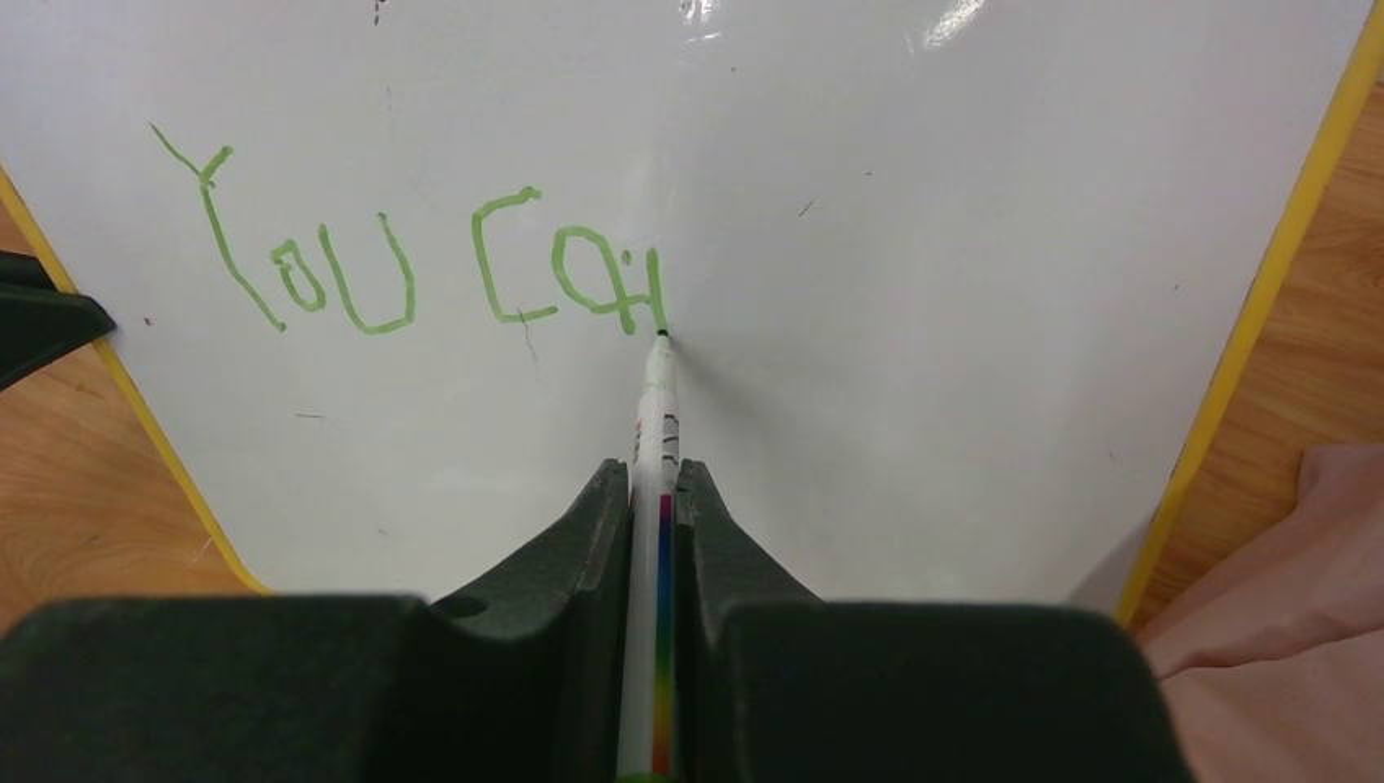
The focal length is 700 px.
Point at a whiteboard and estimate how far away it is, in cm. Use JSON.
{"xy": [949, 191], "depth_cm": 16.2}
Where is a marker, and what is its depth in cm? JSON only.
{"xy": [647, 751], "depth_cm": 9.3}
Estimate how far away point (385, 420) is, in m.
0.23
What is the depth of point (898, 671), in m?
0.03
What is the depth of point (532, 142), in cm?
17.3
